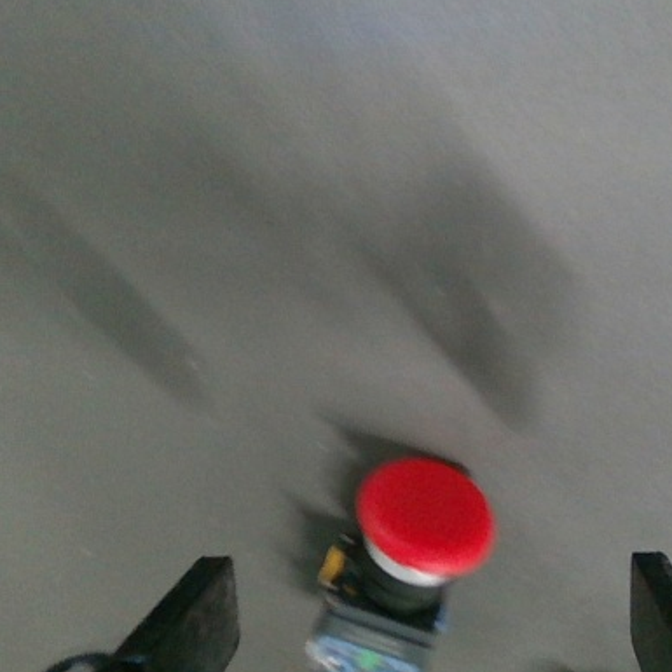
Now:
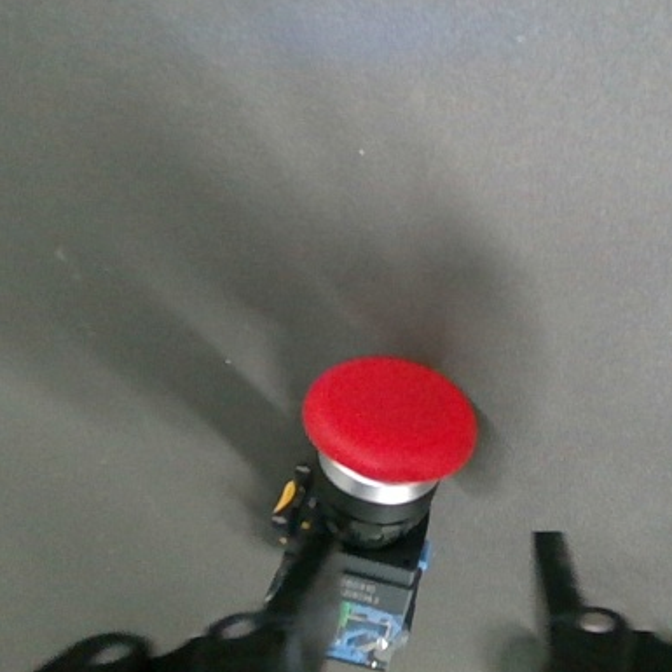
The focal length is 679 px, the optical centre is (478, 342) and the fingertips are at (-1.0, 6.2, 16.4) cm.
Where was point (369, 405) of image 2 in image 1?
[409, 508]
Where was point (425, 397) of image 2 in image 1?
[456, 506]
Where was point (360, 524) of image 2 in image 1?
[392, 595]
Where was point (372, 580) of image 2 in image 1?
[396, 637]
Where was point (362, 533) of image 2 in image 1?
[392, 601]
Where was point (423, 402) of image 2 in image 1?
[454, 510]
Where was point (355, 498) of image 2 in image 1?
[391, 577]
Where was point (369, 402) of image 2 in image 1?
[409, 505]
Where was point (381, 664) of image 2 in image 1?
out of view
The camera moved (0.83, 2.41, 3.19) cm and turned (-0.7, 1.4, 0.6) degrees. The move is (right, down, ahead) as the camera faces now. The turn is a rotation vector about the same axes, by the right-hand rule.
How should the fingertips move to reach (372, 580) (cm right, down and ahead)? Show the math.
In image 1: (396, 637)
Lens distortion: small
With the camera's turn undone = (396, 637) rotated by (0.7, -1.4, -0.6) degrees = (383, 629)
Shift in y = 629 - 580 = 49 px
Pixels from centre = 629 - 342 = 287 px
Depth = (focal length * move down - pixels from centre * move ahead) / shift = (679 * 2.41 - 287 * 3.19) / 49 = (1636.39 - 915.53) / 49 = 720.86 / 49 = 14.7 cm
Right of the camera = (x - centre x) * depth / focal length = (372 - 478) * 14.7 / 679 = -2.3 cm
Down from the camera = (y - centre y) * depth / focal length = (580 - 342) * 14.7 / 679 = 5.2 cm
From the fingertips = (right, down, depth) - fingertips = (-2.3, 5.2, 14.7) - (-1.0, 6.2, 16.4) = (-1.3, -1.0, -1.7) cm
Between the fingers? maybe
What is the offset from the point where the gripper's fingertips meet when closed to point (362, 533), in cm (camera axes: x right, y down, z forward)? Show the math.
In image 1: (392, 601)
Lens distortion: small
With the camera's turn undone = (392, 601) rotated by (0.7, -1.4, -0.6) degrees = (378, 593)
Shift in y = 593 - 533 = 60 px
Pixels from centre = 593 - 342 = 251 px
Depth = (focal length * move down - pixels from centre * move ahead) / shift = (679 * 2.41 - 251 * 3.19) / 60 = (1636.39 - 800.69) / 60 = 835.7 / 60 = 13.9 cm
Right of the camera = (x - centre x) * depth / focal length = (362 - 478) * 13.9 / 679 = -2.4 cm
Down from the camera = (y - centre y) * depth / focal length = (533 - 342) * 13.9 / 679 = 3.9 cm
From the fingertips = (right, down, depth) - fingertips = (-2.4, 3.9, 13.9) - (-1.0, 6.2, 16.4) = (-1.4, -2.3, -2.5) cm
Between the fingers? no
